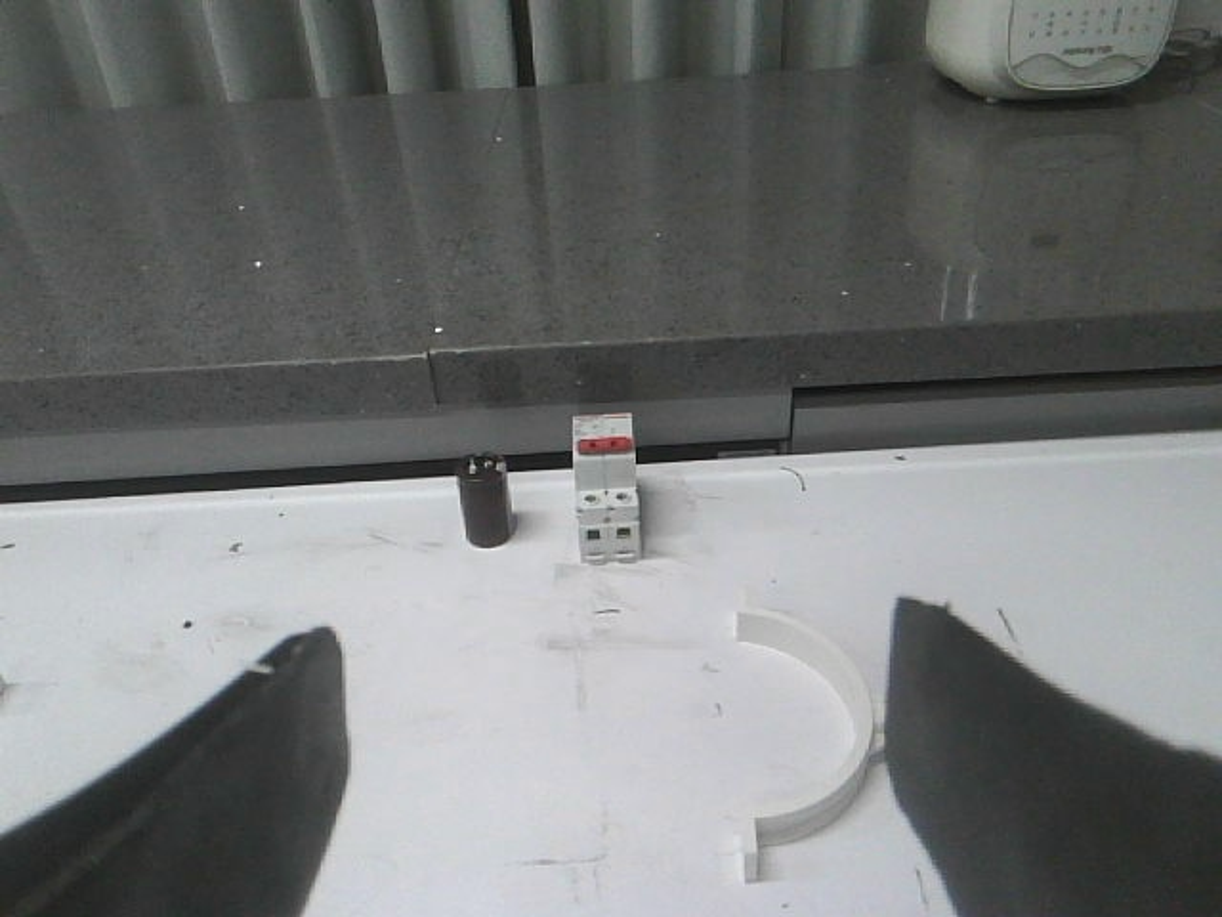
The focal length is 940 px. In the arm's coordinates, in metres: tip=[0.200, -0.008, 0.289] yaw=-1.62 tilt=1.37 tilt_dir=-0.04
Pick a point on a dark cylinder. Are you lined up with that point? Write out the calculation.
Dark cylinder: pixel (482, 476)
Spot straight below the gripper: below the image
Gap right in the image ≈ -0.092 m
Gap up in the image ≈ 0.362 m
Image right, in the arm's axes = (cos(yaw), sin(yaw)) = (cos(-1.62), sin(-1.62)) = (-0.049, -0.999)
Image up, in the arm's axes = (-sin(yaw), cos(yaw)) = (0.999, -0.049)
Move = gap right × image right + gap up × image up = -0.092 × (-0.049, -0.999) + 0.362 × (0.999, -0.049) = (0.366, 0.074) m
Goal = tip + move = (0.200, -0.008) + (0.366, 0.074) = (0.566, 0.066) m
Length of the move = √(0.366² + 0.074²) = 0.373 m
Lined up (within 0.02 m)? 0.373 ≥ 0.02, so no
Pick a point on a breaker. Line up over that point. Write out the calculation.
Breaker: pixel (604, 447)
Spot straight below the gripper: below the image
Gap right in the image ≈ -0.021 m
Gap up in the image ≈ 0.356 m
Image right, in the arm's axes = (cos(yaw), sin(yaw)) = (cos(-1.62), sin(-1.62)) = (-0.049, -0.999)
Image up, in the arm's axes = (-sin(yaw), cos(yaw)) = (0.999, -0.049)
Move = gap right × image right + gap up × image up = -0.021 × (-0.049, -0.999) + 0.356 × (0.999, -0.049) = (0.357, 0.004) m
Goal = tip + move = (0.200, -0.008) + (0.357, 0.004) = (0.557, -0.004) m
Length of the move = √(0.357² + 0.004²) = 0.357 m
Already lined up (within 0.02 m)? 0.357 ≥ 0.02, so no
